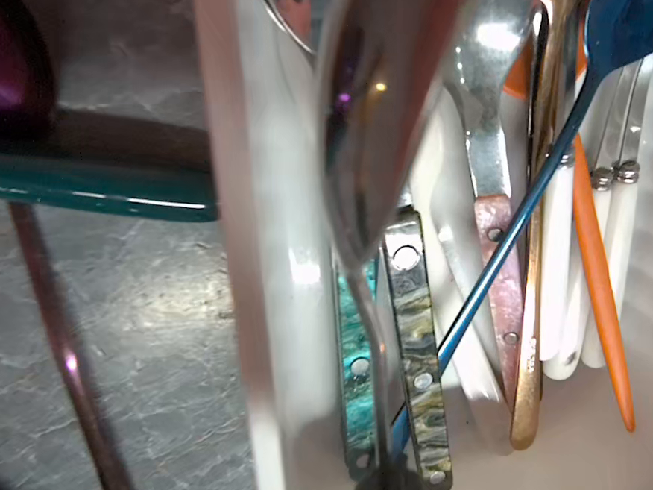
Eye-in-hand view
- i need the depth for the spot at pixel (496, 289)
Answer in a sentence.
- From where the picture was taken, the spot at pixel (496, 289) is about 0.173m away.
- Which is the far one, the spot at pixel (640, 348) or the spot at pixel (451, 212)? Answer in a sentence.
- When the spot at pixel (640, 348) and the spot at pixel (451, 212) are compared by camera distance, the farther is the spot at pixel (640, 348).
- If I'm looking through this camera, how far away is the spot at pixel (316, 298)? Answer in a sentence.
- The distance from the camera to the spot at pixel (316, 298) is 0.175m.
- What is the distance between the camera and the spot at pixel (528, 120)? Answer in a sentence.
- The spot at pixel (528, 120) lies at roughly 0.143m from the camera.
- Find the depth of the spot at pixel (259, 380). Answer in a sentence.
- In camera coordinates, the spot at pixel (259, 380) has a depth of 0.101m.
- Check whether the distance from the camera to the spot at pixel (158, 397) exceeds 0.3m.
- nope
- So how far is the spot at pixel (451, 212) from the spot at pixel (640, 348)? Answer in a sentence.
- The distance of the spot at pixel (451, 212) from the spot at pixel (640, 348) is about 0.106m.
